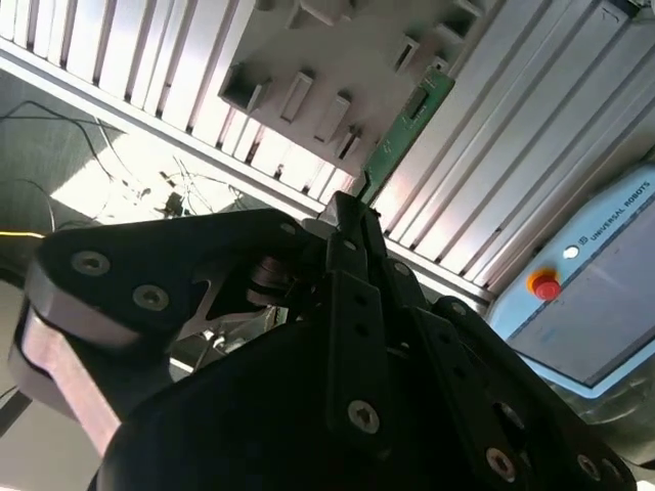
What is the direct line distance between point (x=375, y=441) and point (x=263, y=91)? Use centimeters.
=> 42.6 centimeters
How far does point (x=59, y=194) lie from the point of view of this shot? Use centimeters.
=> 151.3 centimeters
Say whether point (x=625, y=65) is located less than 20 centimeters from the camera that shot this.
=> no
